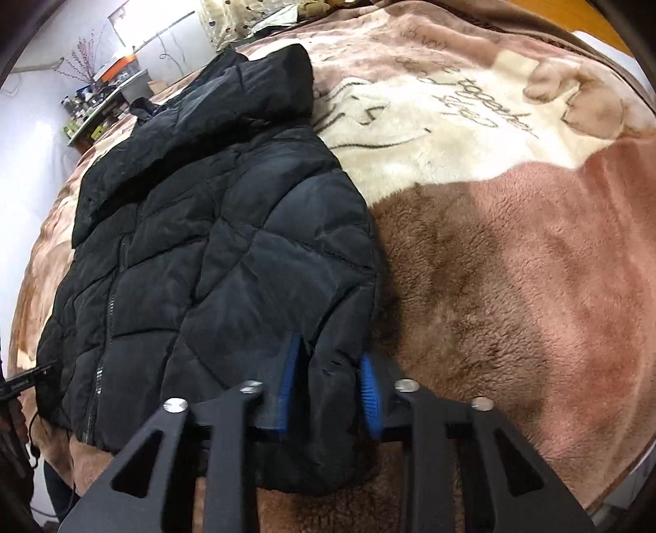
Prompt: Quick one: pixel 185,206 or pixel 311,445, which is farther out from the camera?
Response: pixel 185,206

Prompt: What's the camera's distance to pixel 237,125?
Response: approx. 22.7 centimetres

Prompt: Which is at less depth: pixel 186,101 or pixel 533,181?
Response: pixel 533,181

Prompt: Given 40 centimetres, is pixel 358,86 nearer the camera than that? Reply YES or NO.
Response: YES

